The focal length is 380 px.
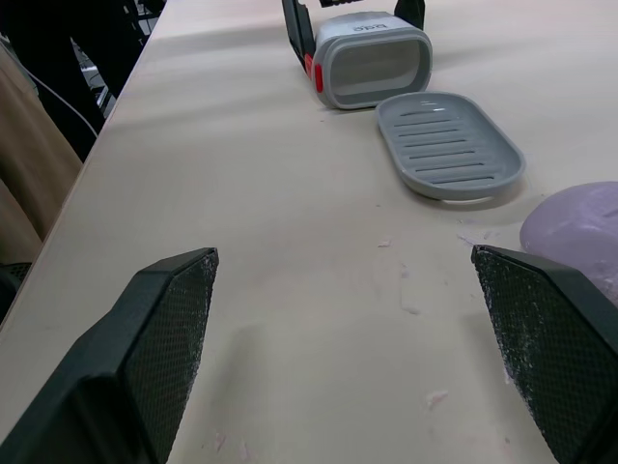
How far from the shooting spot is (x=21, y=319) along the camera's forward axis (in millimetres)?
140

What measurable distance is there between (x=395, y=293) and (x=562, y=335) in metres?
0.069

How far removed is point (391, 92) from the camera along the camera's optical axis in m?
0.248

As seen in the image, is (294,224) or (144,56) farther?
(144,56)

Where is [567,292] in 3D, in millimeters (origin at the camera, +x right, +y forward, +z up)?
(47, 68, -11)

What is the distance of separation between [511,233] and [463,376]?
68 mm

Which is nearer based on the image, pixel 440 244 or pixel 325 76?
pixel 440 244

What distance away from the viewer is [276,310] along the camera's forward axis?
13.3 centimetres

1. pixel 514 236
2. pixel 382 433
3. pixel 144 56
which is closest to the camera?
pixel 382 433

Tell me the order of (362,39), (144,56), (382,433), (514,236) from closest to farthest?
(382,433)
(514,236)
(362,39)
(144,56)

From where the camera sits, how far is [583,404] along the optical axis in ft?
0.203

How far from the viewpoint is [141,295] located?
0.226ft

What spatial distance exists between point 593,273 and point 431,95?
155 millimetres

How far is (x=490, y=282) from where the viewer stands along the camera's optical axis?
3.78 inches

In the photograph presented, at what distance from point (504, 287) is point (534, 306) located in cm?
1.3

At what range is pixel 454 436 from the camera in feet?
0.323

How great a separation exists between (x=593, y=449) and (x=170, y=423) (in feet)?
0.237

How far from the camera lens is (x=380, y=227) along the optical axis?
0.525 ft

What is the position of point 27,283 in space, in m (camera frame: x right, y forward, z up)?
(-0.117, 0.154, -0.021)

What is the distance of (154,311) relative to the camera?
0.216 feet

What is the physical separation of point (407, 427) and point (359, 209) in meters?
0.093

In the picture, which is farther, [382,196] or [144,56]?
[144,56]

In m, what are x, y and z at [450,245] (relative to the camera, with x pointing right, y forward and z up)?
(0.055, 0.149, -0.005)
